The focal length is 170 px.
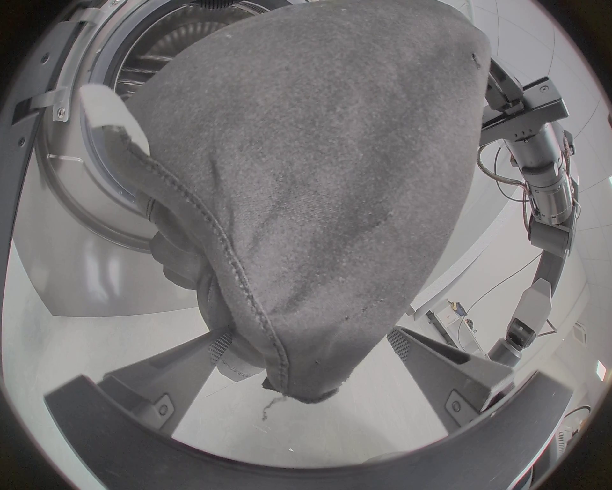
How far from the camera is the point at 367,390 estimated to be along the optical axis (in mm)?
480

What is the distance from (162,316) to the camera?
11.88 inches

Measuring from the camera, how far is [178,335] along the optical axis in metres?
0.306

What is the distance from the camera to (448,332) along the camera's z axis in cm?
173.5

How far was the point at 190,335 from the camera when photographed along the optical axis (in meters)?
0.326

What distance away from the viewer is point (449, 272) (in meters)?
1.310
